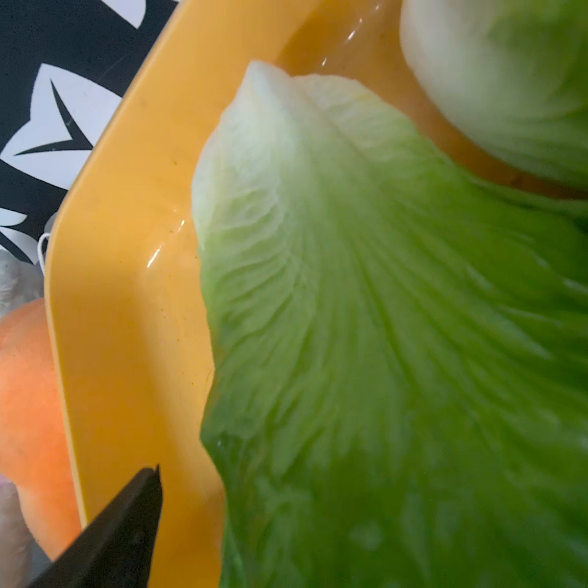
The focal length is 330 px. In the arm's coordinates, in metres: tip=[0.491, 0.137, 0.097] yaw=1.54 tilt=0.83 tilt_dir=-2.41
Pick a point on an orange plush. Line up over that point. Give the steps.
Orange plush: pixel (11, 401)
Going straight down, the gripper lands at: (291, 484)
Offset right in the picture ≈ -0.184 m
Offset up in the picture ≈ 0.003 m
Picture right, in the arm's axes = (cos(yaw), sin(yaw)) = (cos(1.54), sin(1.54)) = (0.031, 1.000)
Picture up, in the arm's axes = (-sin(yaw), cos(yaw)) = (-1.000, 0.031)
Move = offset right × picture right + offset up × picture up = -0.184 × (0.031, 1.000) + 0.003 × (-1.000, 0.031) = (-0.009, -0.184) m
Goal = tip + move = (0.491, 0.137) + (-0.009, -0.184) = (0.482, -0.047) m
Length of the move = √((-0.009)² + (-0.184)²) = 0.184 m
Lined up before the move (within 0.02 m)? 0.184 ≥ 0.02, so no
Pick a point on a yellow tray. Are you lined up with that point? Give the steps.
Yellow tray: pixel (122, 280)
Going straight down, the gripper lands at: (291, 484)
Offset right in the picture ≈ -0.178 m
Offset up in the picture ≈ 0.076 m
Picture right, in the arm's axes = (cos(yaw), sin(yaw)) = (cos(1.54), sin(1.54)) = (0.031, 1.000)
Picture up, in the arm's axes = (-sin(yaw), cos(yaw)) = (-1.000, 0.031)
Move = offset right × picture right + offset up × picture up = -0.178 × (0.031, 1.000) + 0.076 × (-1.000, 0.031) = (-0.082, -0.176) m
Goal = tip + move = (0.491, 0.137) + (-0.082, -0.176) = (0.409, -0.039) m
Length of the move = √((-0.082)² + (-0.176)²) = 0.194 m
Lined up (within 0.02 m)? 0.194 ≥ 0.02, so no
